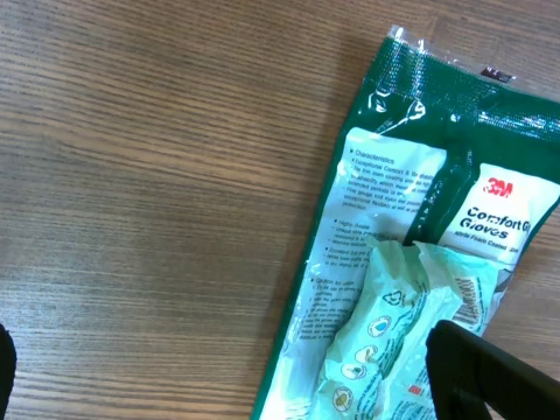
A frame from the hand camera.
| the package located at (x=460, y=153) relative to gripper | 11.4 centimeters to the right / 1.6 centimeters up / 10.8 centimeters forward |
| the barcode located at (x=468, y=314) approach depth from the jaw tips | 7.3 centimeters |
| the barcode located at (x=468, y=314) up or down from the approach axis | Down |
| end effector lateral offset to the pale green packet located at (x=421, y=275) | 9.2 centimeters to the right |
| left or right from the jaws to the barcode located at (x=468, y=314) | Right |
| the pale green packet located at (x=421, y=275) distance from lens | 17.9 centimeters |
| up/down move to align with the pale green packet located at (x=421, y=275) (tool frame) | 3.4 centimeters down |
